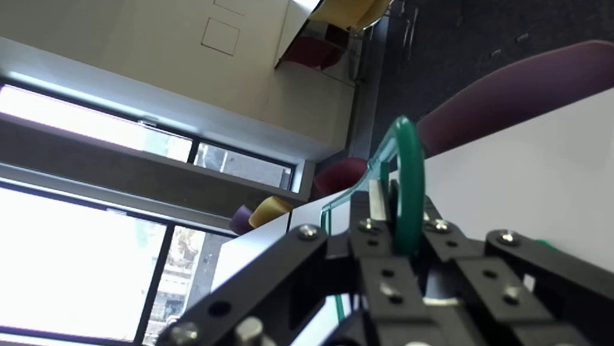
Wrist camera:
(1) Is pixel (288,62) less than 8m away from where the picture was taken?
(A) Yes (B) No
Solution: A
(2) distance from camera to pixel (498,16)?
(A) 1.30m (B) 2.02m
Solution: B
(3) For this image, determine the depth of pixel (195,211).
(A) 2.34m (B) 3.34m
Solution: B
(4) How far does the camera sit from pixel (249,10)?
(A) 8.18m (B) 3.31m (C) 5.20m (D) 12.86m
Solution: B
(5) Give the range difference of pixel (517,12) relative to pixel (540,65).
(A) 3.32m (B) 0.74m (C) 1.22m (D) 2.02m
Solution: C
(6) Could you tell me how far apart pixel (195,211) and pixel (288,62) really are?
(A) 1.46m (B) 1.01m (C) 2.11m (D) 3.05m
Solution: A
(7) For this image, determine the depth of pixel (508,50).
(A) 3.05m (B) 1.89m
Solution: B
